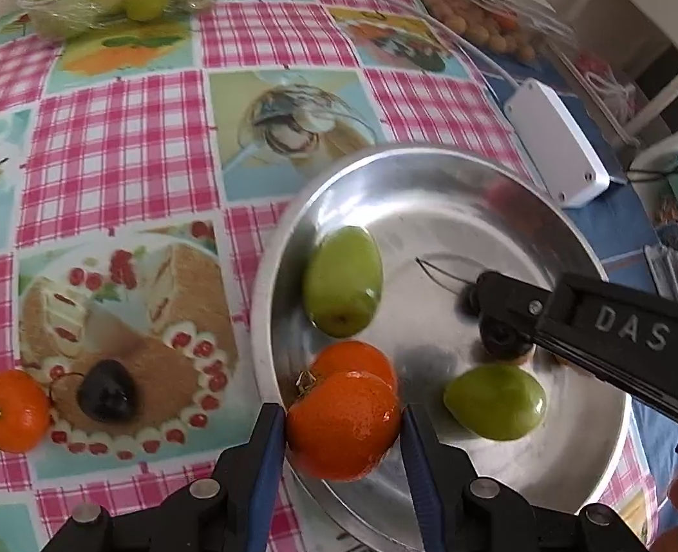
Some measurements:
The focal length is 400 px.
**Question:** distance from camera to point (572, 198)?
**Answer:** Around 284 mm

**Question:** Farther one, point (586, 354) or point (471, 206)?
**Answer:** Point (471, 206)

**Question:** What is the distance between point (572, 198) and point (311, 2), measured point to point?
**Answer:** Around 313 mm

**Question:** Estimate, in the real 3D scene, the distance from point (586, 354) to point (465, 237).
**Answer:** Around 176 mm

**Question:** Which is farther away in this picture, point (311, 2) or point (464, 303)?
**Answer:** Point (311, 2)

**Question:** Roughly how far is point (464, 303) from point (69, 92) in the actual scene?
**Answer:** Around 309 mm

**Question:** What distance separates point (465, 237) from the camera?
**Answer:** Around 247 mm

